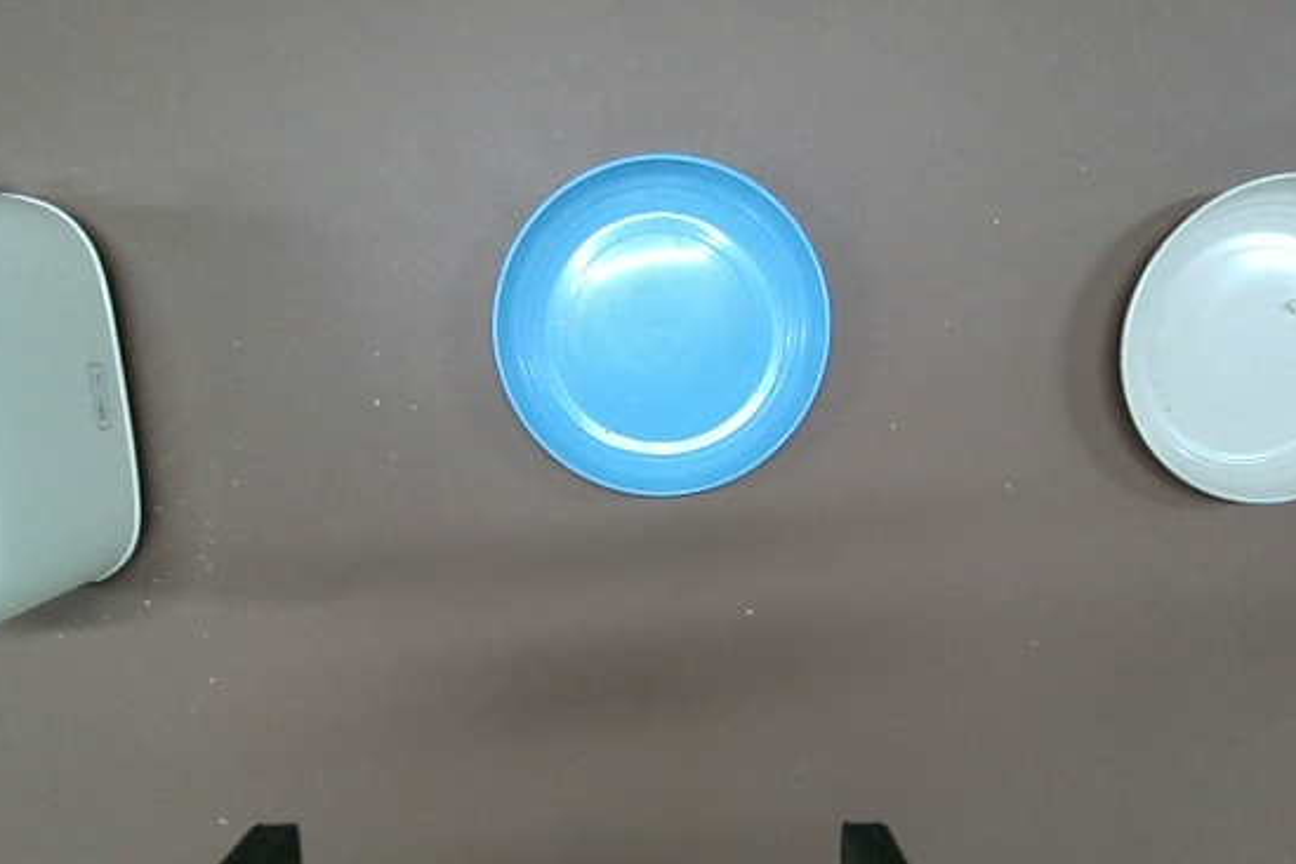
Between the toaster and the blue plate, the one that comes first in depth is the toaster.
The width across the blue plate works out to 19.9cm.
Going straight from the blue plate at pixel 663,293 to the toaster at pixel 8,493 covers 36.1cm.
